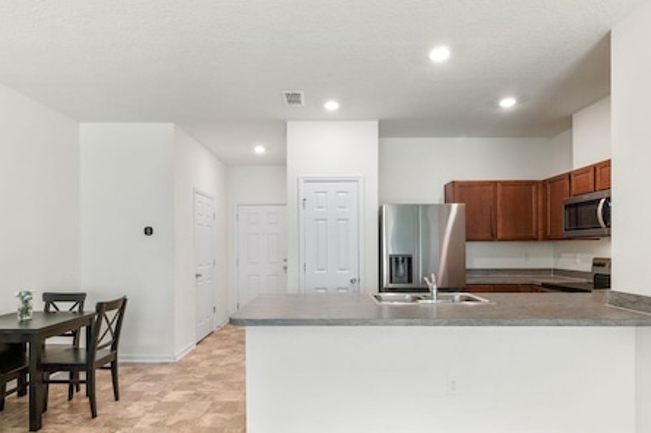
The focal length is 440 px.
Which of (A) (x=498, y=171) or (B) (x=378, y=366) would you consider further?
(A) (x=498, y=171)

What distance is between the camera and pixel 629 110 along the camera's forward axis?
2.70 m

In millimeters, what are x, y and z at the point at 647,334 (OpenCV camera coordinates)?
(1846, 681, 2527)

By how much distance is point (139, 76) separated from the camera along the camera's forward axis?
360cm

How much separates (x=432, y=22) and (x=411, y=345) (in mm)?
1982

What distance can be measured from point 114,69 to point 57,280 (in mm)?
2317

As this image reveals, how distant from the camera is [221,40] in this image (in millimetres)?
2978

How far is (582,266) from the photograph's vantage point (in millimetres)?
4921

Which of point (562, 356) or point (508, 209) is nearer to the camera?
point (562, 356)

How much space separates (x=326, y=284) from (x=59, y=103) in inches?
125

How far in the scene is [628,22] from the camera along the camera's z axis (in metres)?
2.75

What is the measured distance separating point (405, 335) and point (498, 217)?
304 centimetres

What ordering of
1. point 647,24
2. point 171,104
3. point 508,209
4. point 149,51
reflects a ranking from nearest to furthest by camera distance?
point 647,24 → point 149,51 → point 171,104 → point 508,209

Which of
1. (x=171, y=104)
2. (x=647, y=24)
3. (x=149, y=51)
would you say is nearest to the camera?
(x=647, y=24)

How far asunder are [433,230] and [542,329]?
6.97ft

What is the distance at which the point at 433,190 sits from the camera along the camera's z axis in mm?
5623

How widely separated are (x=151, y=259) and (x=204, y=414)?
2.14m

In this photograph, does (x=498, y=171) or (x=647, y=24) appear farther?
(x=498, y=171)

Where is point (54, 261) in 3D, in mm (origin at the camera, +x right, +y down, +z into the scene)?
(-2741, 459, 4398)

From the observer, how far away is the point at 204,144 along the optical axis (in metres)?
5.95

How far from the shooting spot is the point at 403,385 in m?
2.66

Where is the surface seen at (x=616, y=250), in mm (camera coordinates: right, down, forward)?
(1806, 221, 2766)

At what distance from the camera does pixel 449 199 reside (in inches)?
212
